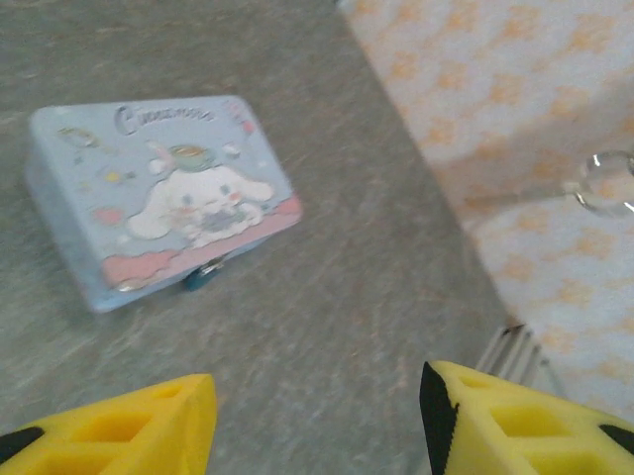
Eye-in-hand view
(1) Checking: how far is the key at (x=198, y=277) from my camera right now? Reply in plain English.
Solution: The camera sees the key at (x=198, y=277) at a depth of 12.5 in.
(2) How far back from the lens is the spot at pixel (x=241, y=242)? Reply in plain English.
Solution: In camera coordinates, the spot at pixel (x=241, y=242) has a depth of 11.7 in.
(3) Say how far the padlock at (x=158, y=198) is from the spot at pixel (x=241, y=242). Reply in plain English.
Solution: distance from the padlock at (x=158, y=198) to the spot at pixel (x=241, y=242) is roughly 2.6 in
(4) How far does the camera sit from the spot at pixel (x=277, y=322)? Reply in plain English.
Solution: The z-distance from the camera to the spot at pixel (x=277, y=322) is 14.9 in.
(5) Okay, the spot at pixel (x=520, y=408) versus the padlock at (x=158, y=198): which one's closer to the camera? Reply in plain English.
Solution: The nearer to the camera, of the spot at pixel (x=520, y=408) and the padlock at (x=158, y=198), is the spot at pixel (x=520, y=408).
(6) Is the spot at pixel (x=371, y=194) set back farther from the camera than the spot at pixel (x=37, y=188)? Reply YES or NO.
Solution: YES.
